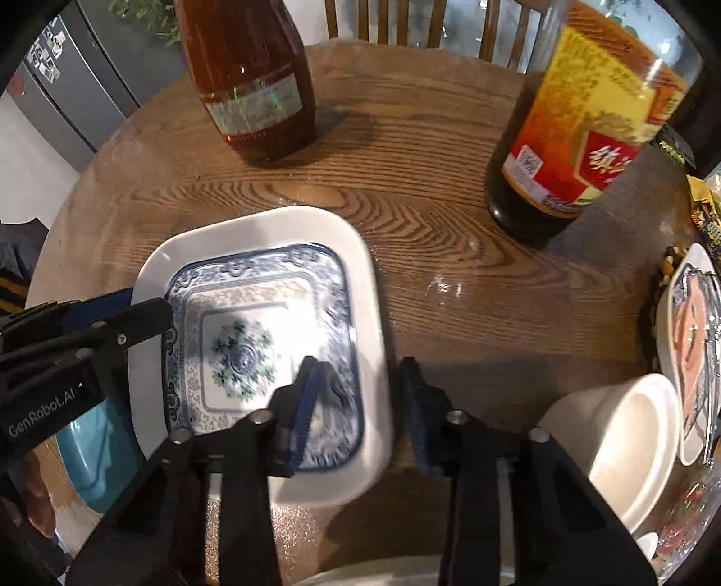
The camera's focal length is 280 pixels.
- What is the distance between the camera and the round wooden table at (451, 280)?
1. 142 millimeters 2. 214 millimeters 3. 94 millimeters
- 1
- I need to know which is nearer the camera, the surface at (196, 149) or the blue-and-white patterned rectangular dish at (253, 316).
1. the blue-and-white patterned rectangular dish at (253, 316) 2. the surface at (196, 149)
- 1
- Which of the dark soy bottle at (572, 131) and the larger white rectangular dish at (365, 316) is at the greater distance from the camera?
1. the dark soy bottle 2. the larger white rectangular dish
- 2
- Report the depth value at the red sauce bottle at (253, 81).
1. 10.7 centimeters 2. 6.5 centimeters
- 1
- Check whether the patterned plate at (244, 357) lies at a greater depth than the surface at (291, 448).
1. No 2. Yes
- 2
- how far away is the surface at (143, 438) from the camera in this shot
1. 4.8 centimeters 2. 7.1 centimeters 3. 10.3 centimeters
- 3
